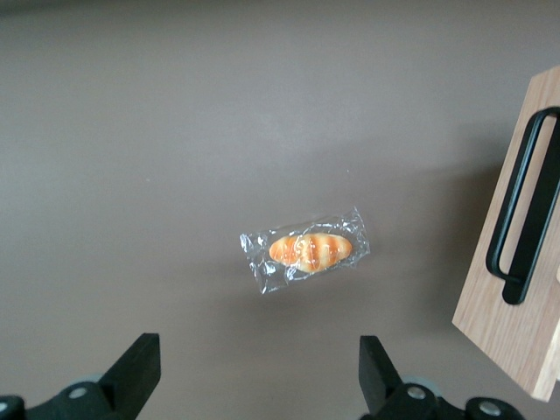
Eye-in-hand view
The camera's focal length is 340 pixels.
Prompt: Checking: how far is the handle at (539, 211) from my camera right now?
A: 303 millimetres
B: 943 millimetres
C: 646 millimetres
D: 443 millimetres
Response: A

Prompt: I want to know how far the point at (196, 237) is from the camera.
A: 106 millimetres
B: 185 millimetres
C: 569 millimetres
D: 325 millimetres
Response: C

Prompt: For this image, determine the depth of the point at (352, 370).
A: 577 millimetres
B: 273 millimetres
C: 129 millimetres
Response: A

